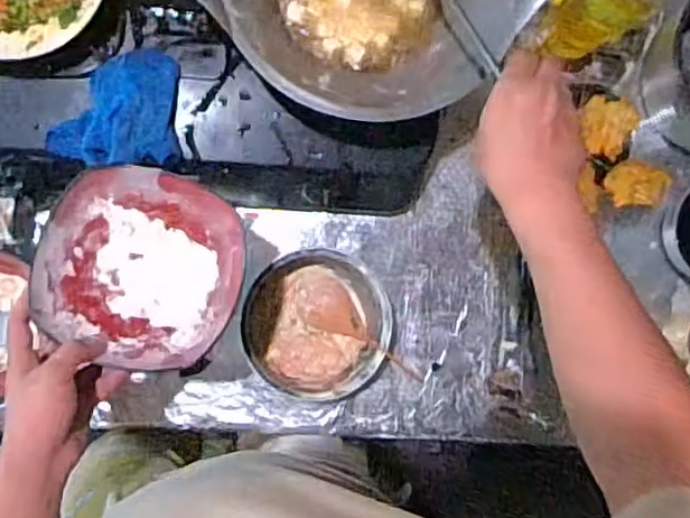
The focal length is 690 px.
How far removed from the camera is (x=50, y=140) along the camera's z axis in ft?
2.482

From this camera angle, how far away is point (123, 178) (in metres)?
0.654

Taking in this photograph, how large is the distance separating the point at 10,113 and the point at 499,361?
0.680 meters

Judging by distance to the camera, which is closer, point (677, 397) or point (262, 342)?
point (677, 397)

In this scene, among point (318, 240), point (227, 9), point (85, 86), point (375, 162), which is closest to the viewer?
point (227, 9)

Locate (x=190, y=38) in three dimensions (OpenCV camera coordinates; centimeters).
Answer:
(-17.5, -24.9, 77.9)

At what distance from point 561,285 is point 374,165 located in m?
0.353

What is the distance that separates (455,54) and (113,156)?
37.7 cm

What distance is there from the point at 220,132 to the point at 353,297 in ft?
0.889

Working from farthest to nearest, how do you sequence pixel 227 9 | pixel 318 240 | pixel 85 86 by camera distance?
pixel 318 240 → pixel 85 86 → pixel 227 9

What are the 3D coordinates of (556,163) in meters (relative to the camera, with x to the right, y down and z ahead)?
(0.155, -0.071, 0.519)

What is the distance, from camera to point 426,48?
2.472 ft

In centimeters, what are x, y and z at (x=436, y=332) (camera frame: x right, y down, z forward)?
(12.2, 9.8, 93.5)

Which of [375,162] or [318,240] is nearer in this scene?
[375,162]

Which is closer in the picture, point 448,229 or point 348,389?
point 348,389

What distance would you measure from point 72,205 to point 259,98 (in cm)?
25.8

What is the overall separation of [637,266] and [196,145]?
61.8 cm

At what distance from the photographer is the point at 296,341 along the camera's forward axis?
0.886 m

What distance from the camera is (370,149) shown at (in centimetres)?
80.5

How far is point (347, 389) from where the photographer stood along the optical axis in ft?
2.651

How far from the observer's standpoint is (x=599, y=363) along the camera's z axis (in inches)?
19.45

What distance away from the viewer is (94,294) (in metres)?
0.657

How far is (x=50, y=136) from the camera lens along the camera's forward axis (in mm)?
757
